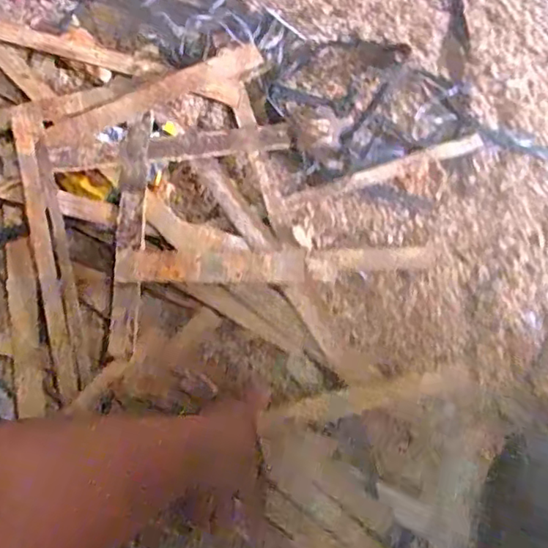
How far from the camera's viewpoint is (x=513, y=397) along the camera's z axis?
703mm

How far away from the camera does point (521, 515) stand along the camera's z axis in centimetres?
67.3

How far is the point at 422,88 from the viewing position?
0.757m

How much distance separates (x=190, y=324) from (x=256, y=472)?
0.179 m

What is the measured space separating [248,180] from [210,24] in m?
0.208

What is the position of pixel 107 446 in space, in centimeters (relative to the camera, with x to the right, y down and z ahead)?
(-18.7, 19.0, 67.6)

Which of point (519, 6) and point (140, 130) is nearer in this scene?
point (140, 130)

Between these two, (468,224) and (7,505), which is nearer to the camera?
(7,505)

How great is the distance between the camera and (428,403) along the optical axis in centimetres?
70.2

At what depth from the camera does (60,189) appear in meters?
0.695

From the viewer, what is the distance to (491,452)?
687 mm

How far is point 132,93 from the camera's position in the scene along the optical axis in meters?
0.717

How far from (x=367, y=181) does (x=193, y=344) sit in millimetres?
296

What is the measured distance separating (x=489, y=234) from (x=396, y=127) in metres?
0.184

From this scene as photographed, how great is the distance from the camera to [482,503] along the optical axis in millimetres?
684

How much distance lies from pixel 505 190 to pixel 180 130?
0.430m

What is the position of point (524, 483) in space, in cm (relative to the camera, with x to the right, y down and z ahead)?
(27.5, 22.7, 67.4)

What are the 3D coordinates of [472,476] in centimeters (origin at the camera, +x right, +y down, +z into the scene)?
(22.3, 22.3, 68.7)

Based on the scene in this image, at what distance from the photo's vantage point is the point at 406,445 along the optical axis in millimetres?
697

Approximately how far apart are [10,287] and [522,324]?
0.617 metres

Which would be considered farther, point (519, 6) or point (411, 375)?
point (519, 6)
